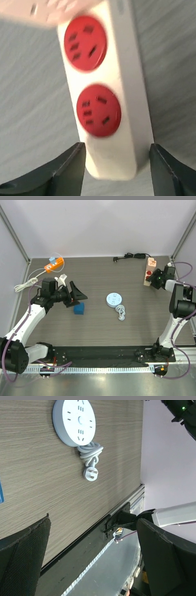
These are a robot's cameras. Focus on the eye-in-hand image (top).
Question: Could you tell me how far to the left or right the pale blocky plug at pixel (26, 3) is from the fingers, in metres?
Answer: left 0.046

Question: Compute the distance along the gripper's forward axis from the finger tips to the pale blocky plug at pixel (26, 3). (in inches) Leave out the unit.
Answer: 1.4

